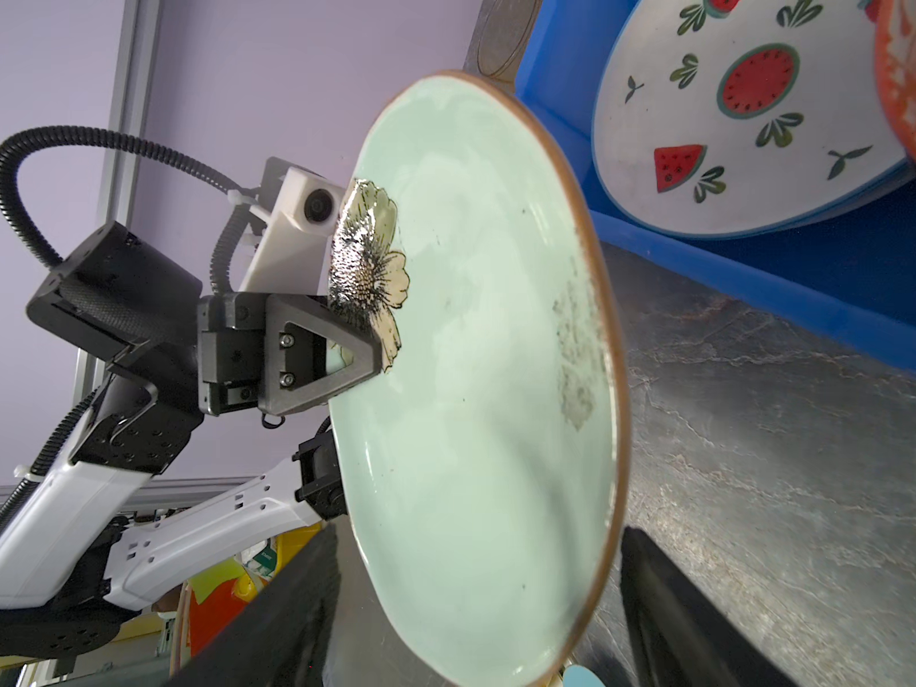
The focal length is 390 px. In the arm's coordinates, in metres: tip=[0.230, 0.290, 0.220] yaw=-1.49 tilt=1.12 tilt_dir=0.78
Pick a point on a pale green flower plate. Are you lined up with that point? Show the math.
Pale green flower plate: pixel (481, 437)
Going straight down, the gripper lands at: (545, 538)
Offset right in the image ≈ -0.032 m
Offset up in the image ≈ 0.027 m
Image right, in the arm's axes = (cos(yaw), sin(yaw)) = (cos(-1.49), sin(-1.49)) = (0.081, -0.997)
Image up, in the arm's axes = (-sin(yaw), cos(yaw)) = (0.997, 0.081)
Move = offset right × image right + offset up × image up = -0.032 × (0.081, -0.997) + 0.027 × (0.997, 0.081) = (0.024, 0.034) m
Target = tip + move = (0.230, 0.290) + (0.024, 0.034) = (0.254, 0.324) m
Distance to move = √(0.024² + 0.034²) = 0.042 m
Lined up (within 0.02 m)? 0.042 ≥ 0.02, so no
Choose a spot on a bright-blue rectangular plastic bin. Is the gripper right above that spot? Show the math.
Bright-blue rectangular plastic bin: pixel (875, 277)
Going straight down, the gripper lands at: (545, 538)
Offset right in the image ≈ 0.063 m
Offset up in the image ≈ 0.099 m
Image right, in the arm's axes = (cos(yaw), sin(yaw)) = (cos(-1.49), sin(-1.49)) = (0.081, -0.997)
Image up, in the arm's axes = (-sin(yaw), cos(yaw)) = (0.997, 0.081)
Move = offset right × image right + offset up × image up = 0.063 × (0.081, -0.997) + 0.099 × (0.997, 0.081) = (0.104, -0.055) m
Target = tip + move = (0.230, 0.290) + (0.104, -0.055) = (0.334, 0.235) m
Distance to move = √(0.104² + (-0.055)²) = 0.118 m
Lined up (within 0.02 m)? 0.118 ≥ 0.02, so no
